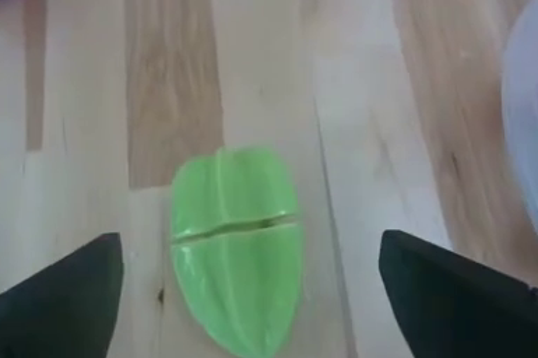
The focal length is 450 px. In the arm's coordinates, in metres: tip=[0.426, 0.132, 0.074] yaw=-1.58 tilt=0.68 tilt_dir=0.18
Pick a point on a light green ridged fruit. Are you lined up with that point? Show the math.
Light green ridged fruit: pixel (236, 218)
Where the gripper would land if lowered straight down: (261, 267)
Error right in the image ≈ -0.008 m
Error up in the image ≈ 0.017 m
Image right, in the arm's axes = (cos(yaw), sin(yaw)) = (cos(-1.58), sin(-1.58)) = (-0.009, -1.000)
Image up, in the arm's axes = (-sin(yaw), cos(yaw)) = (1.000, -0.009)
Move = error right × image right + error up × image up = -0.008 × (-0.009, -1.000) + 0.017 × (1.000, -0.009) = (0.017, 0.008) m
New position = tip + move = (0.426, 0.132) + (0.017, 0.008) = (0.443, 0.140) m
Length of the move = √(0.017² + 0.008²) = 0.019 m
Lined up (within 0.02 m)? 0.019 < 0.02, so yes
